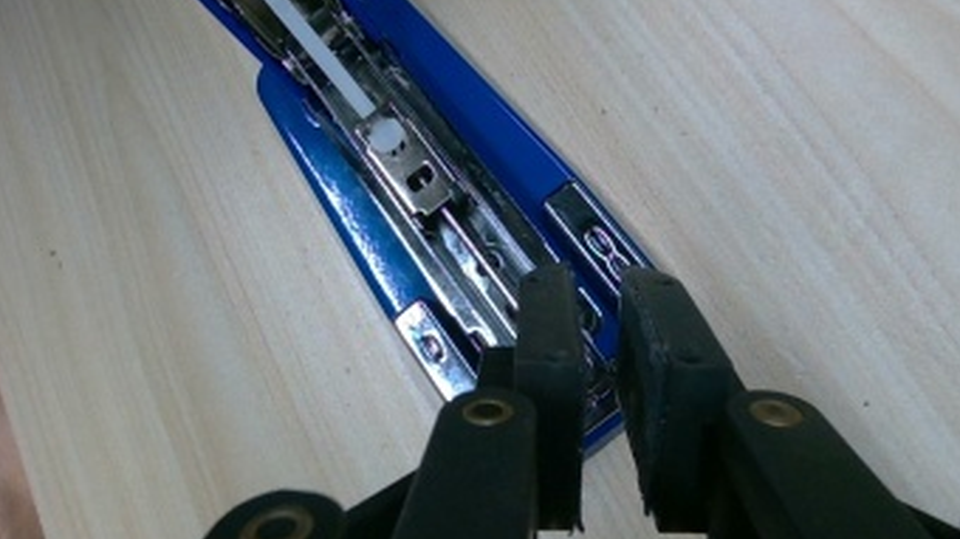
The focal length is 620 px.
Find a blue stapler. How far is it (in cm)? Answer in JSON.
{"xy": [456, 201], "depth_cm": 13.8}
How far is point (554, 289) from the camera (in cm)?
8.6
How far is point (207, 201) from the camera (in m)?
0.174
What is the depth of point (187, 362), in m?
0.165
